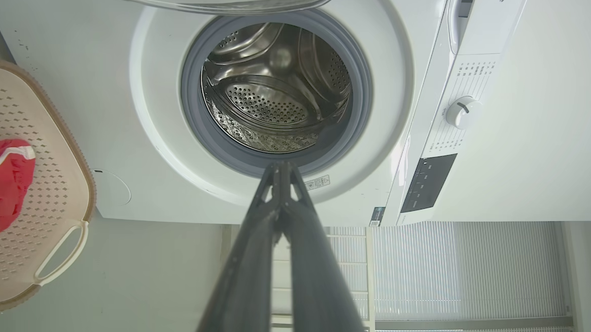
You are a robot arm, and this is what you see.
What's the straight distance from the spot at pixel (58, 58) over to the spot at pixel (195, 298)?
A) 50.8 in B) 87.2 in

A) 50.8 in

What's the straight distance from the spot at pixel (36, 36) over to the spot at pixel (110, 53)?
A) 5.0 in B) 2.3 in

A) 5.0 in

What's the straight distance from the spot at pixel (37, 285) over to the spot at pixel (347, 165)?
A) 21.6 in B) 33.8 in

A) 21.6 in

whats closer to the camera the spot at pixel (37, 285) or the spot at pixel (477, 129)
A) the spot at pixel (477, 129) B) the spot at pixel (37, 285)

B) the spot at pixel (37, 285)

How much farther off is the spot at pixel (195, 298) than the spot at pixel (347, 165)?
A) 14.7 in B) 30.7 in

B) 30.7 in

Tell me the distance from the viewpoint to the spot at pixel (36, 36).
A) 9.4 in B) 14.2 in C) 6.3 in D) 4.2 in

B) 14.2 in

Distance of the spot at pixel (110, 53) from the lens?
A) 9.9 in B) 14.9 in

B) 14.9 in

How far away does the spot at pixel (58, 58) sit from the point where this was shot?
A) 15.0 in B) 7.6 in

A) 15.0 in

